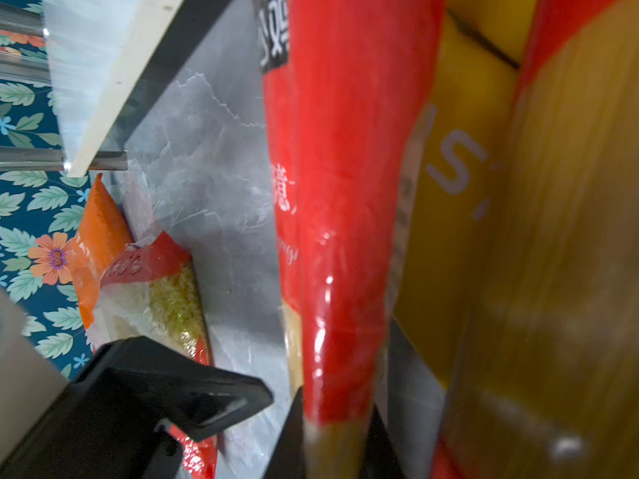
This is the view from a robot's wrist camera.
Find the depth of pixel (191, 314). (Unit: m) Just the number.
0.287

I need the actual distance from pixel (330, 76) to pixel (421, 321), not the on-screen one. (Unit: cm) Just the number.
8.4

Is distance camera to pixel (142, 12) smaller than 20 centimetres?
Yes.

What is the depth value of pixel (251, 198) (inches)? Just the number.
8.2

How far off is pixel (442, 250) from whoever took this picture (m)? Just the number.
0.092

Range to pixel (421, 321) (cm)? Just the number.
10.5

